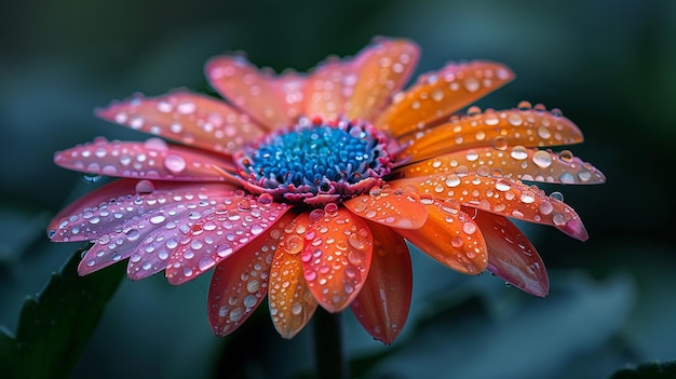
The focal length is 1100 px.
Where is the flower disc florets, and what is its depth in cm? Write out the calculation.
Position in the image: (316, 161)
Opposite edges: (238, 170), (393, 153)
Size in pixels = √((393 − 238)² + (170 − 153)²) = 156 px
Real size ≈ 2.1 cm
Distance from the camera = focal length × real size / size in pixels = 1100 × 2.1 / 156 = 14.8 cm
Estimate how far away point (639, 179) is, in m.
0.20
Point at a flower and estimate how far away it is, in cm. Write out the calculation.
Position in the image: (325, 185)
Opposite edges: (53, 219), (597, 172)
Size in pixels = √((597 − 53)² + (219 − 172)²) = 546 px
Real size ≈ 6.7 cm
Distance from the camera = focal length × real size / size in pixels = 1100 × 6.7 / 546 = 13.5 cm
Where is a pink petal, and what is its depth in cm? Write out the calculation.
Position in the image: (143, 160)
Opposite edges: (54, 156), (229, 166)
Size in pixels = √((229 − 54)² + (166 − 156)²) = 175 px
Real size ≈ 2.3 cm
Distance from the camera = focal length × real size / size in pixels = 1100 × 2.3 / 175 = 14.5 cm
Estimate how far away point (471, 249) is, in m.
0.12
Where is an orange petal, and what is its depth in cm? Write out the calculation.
Position in the image: (512, 165)
Opposite edges: (400, 170), (603, 174)
Size in pixels = √((603 − 400)² + (174 − 170)²) = 203 px
Real size ≈ 2.4 cm
Distance from the camera = focal length × real size / size in pixels = 1100 × 2.4 / 203 = 13.0 cm
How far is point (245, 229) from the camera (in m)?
0.12
